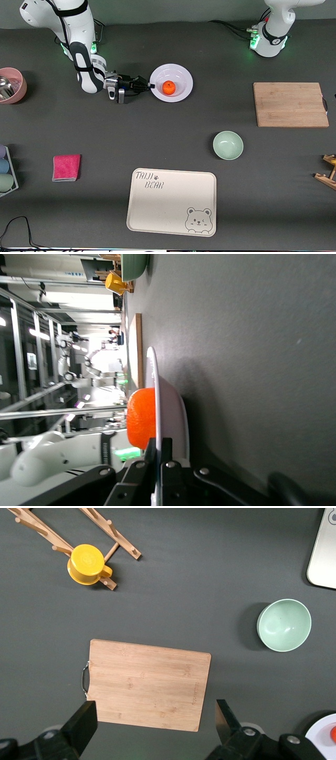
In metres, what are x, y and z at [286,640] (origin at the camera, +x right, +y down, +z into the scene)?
(0.317, 0.013, 0.547)

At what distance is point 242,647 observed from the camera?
0.57m

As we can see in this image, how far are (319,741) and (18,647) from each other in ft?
3.04

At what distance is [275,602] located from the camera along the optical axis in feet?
1.66

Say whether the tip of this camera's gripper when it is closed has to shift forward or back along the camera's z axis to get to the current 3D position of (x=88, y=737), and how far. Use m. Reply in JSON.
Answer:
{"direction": "back", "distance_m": 0.027}

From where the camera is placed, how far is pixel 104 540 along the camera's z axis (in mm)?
522

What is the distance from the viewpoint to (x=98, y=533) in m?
0.52

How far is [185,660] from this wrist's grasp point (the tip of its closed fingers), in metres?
0.40

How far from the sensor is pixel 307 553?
537 millimetres

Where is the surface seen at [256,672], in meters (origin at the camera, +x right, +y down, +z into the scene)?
(0.250, 0.104, 0.586)

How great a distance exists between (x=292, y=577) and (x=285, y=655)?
21.6cm

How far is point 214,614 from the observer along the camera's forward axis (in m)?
0.56

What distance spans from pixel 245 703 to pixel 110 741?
0.42 metres

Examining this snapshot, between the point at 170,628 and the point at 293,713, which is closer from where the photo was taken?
the point at 170,628

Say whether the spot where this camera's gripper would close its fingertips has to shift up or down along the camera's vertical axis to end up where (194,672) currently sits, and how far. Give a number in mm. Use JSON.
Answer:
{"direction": "down", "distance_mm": 39}

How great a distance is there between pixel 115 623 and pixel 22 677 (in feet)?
1.02

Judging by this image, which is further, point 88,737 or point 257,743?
point 88,737

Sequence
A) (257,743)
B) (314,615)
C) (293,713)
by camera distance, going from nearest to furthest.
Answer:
(257,743) → (314,615) → (293,713)

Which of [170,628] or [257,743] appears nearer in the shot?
[257,743]

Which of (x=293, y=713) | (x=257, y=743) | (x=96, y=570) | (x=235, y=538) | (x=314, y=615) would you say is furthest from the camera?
(x=293, y=713)

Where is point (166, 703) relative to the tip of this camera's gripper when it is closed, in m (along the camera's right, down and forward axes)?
(0.002, 0.132, 0.417)

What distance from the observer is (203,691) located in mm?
577

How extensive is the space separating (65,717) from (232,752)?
0.64 m

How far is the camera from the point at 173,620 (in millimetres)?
558

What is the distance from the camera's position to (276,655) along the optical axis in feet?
1.90

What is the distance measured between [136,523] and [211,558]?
0.692 ft

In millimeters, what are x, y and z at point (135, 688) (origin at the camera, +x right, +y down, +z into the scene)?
(-96, 147, 575)
